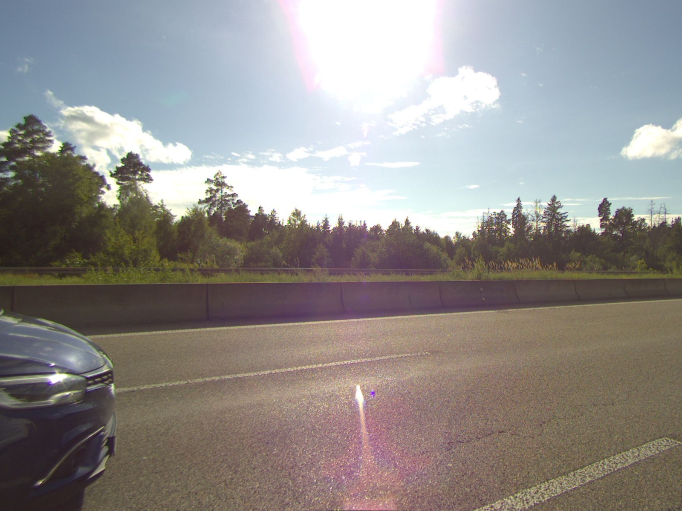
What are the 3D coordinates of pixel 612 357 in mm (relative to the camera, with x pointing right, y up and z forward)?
(4218, -1524, 6268)

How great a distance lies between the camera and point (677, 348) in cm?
695

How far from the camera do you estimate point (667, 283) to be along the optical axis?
1979 centimetres

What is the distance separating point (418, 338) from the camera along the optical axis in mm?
7628

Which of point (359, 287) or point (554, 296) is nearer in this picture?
point (359, 287)

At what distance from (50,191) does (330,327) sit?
173ft

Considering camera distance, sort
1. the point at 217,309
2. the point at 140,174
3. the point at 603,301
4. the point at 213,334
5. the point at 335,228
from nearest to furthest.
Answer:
the point at 213,334, the point at 217,309, the point at 603,301, the point at 140,174, the point at 335,228

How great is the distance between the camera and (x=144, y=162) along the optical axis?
2779 inches

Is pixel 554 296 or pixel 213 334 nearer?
pixel 213 334

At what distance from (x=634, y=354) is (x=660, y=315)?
6117 millimetres

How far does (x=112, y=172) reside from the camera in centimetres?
7040

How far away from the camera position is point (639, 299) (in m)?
15.5

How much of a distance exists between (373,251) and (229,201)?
2768 cm

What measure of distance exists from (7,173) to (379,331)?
63.5 m

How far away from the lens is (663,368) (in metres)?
5.71

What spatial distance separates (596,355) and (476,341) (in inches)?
74.4

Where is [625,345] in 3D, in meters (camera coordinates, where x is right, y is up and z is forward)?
(4.99, -1.52, 7.08)

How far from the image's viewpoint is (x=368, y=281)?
39.4 feet

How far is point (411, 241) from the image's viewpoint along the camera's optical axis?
77.5 m

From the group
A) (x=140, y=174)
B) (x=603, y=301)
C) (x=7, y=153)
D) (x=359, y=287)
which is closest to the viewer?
(x=359, y=287)

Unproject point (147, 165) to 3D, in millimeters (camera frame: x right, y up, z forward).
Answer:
(-31651, 14117, 70970)

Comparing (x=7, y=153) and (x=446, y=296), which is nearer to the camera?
(x=446, y=296)

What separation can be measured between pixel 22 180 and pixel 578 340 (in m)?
57.7
